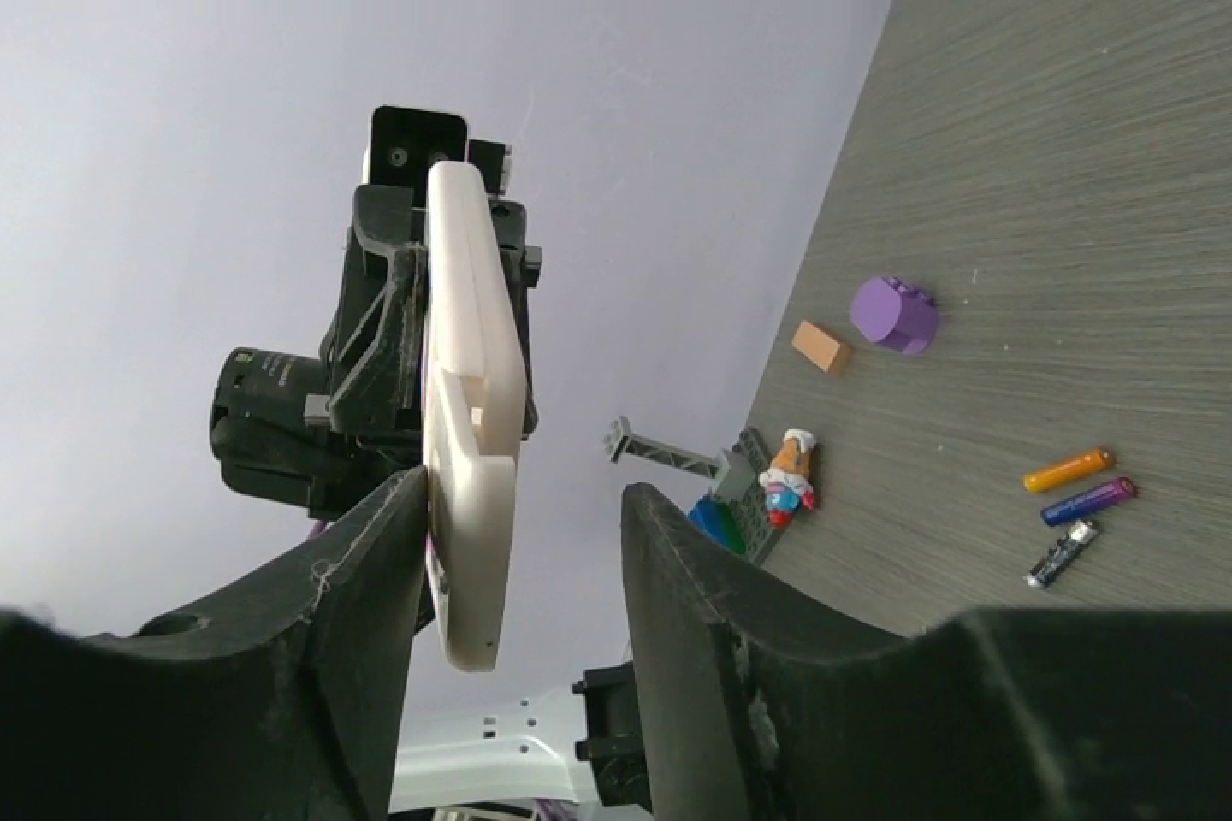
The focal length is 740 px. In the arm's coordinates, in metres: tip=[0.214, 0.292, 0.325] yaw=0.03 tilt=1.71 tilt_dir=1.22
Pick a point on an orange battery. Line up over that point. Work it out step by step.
Orange battery: at (1095, 460)
Where the gripper would land: right of the image
Gap right in the image ≈ 0.005 m (as if seen from straight overhead; perspective puts the point's pixel left of the landing spot)
Gap up in the image ≈ 0.185 m
Image right, in the arm's axes = (cos(yaw), sin(yaw)) = (cos(0.03), sin(0.03)) = (1.000, 0.030)
Image up, in the arm's axes = (-sin(yaw), cos(yaw)) = (-0.030, 1.000)
Move = gap right × image right + gap up × image up = 0.005 × (1.000, 0.030) + 0.185 × (-0.030, 1.000) = (-0.001, 0.185) m
New position = tip + move = (0.214, 0.292) + (-0.001, 0.185) = (0.213, 0.477) m
Length of the move = √((-0.001)² + 0.185²) = 0.185 m
Lined up before the move (within 0.02 m)? 0.185 ≥ 0.02, so no
